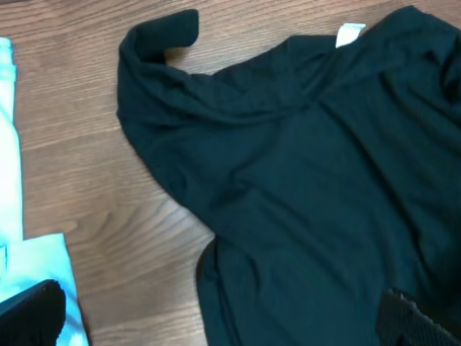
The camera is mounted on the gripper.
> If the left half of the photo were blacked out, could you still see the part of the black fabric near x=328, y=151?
Yes
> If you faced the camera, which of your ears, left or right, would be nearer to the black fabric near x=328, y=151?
Left
